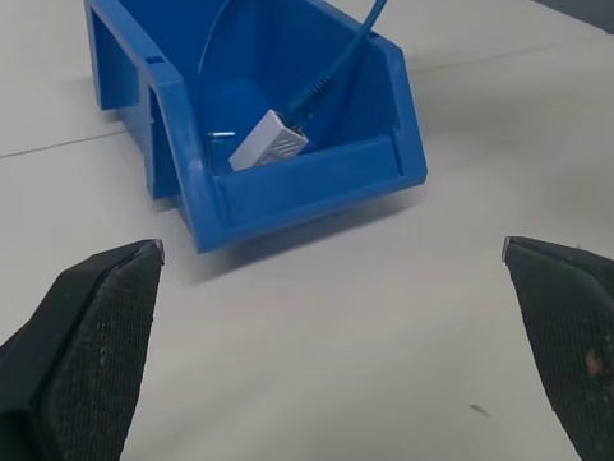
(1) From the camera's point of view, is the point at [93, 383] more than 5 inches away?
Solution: no
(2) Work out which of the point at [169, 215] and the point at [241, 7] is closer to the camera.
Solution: point at [169, 215]
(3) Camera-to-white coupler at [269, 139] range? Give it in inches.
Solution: 9.8
